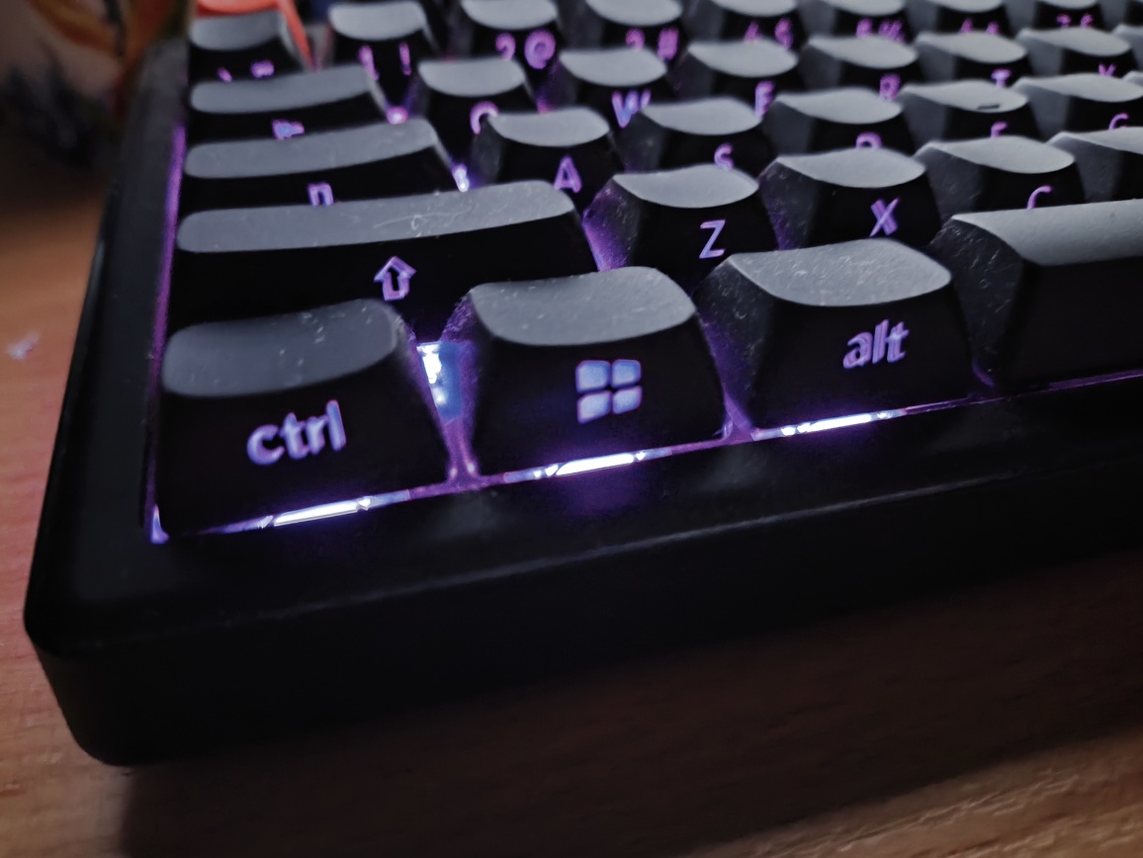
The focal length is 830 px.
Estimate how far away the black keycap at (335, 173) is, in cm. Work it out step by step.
Endpoints: (181, 183), (446, 152)
Actual size ≈ 3.0 cm
Size in the image = √((446 − 181)² + (183 − 152)²) = 267 px
Distance = focal length × actual size ÷ size in the image = 830 × 3.0 ÷ 267 = 9.3 cm
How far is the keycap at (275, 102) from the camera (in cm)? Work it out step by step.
Endpoints: (188, 117), (383, 94)
Actual size ≈ 2.5 cm
Size in the image = √((383 − 188)² + (117 − 94)²) = 196 px
Distance = focal length × actual size ÷ size in the image = 830 × 2.5 ÷ 196 = 10.6 cm
